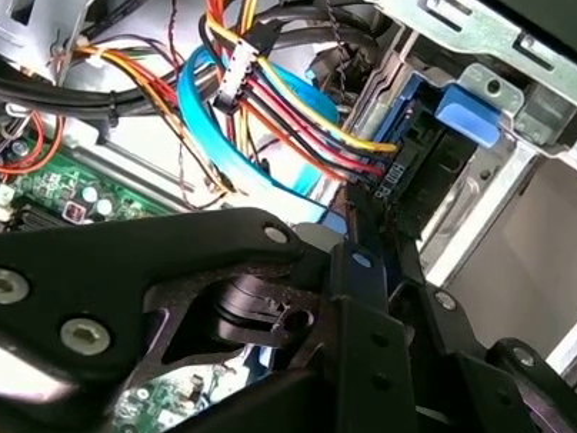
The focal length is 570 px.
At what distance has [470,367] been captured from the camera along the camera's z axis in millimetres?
95

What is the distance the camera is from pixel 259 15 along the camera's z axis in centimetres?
23.2

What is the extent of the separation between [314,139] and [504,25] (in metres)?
0.055

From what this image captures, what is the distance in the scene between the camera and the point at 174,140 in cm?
31.8

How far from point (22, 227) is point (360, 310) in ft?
0.923

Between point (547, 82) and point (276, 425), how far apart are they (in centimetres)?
10.5

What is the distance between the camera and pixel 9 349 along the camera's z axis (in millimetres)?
64

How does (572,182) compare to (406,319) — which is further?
(572,182)

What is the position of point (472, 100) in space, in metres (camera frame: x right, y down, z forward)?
(0.047, -0.030, 0.144)

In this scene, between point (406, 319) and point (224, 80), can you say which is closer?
point (406, 319)

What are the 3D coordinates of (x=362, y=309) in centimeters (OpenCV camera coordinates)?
(1.3, 1.6, 9.7)

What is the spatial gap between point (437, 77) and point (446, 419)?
3.76 inches

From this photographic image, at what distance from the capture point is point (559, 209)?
0.241 meters

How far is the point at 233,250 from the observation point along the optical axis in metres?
0.101

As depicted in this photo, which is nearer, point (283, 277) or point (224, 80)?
point (283, 277)

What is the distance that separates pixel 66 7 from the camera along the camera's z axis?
0.250 meters

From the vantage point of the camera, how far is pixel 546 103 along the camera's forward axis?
5.83 inches

